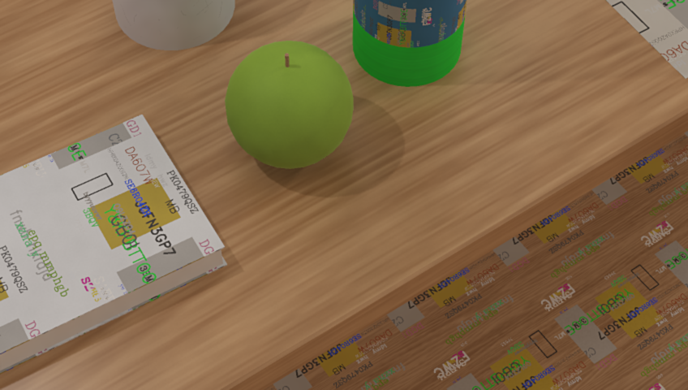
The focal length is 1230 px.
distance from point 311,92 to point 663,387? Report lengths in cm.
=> 80.7 centimetres or so.
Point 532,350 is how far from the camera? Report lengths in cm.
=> 142.6 centimetres from the camera.
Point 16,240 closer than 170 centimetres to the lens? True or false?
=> True.
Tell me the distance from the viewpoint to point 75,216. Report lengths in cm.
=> 75.4 centimetres, roughly.
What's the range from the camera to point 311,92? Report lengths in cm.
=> It's 74.7 centimetres away.
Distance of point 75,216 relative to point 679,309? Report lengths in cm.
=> Close to 90.8 centimetres.
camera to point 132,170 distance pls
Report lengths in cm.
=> That's 77.4 centimetres.
